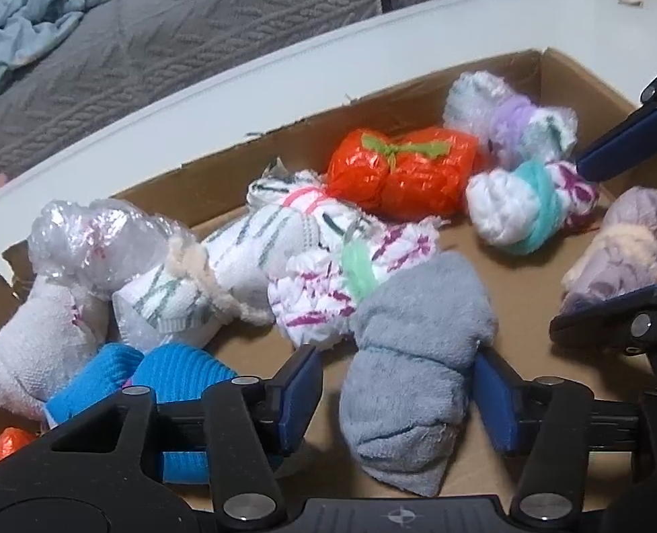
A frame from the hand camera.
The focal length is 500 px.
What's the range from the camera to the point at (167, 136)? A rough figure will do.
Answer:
34 cm
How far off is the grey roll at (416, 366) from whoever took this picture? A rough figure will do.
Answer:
15 cm
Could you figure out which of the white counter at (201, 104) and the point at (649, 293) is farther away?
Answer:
the white counter at (201, 104)
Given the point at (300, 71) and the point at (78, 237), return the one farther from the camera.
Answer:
the point at (300, 71)
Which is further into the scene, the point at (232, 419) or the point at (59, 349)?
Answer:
the point at (59, 349)
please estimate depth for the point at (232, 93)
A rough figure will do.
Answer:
36 cm
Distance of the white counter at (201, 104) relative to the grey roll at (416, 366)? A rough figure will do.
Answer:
29 cm
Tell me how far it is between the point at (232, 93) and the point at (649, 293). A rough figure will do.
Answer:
32 cm
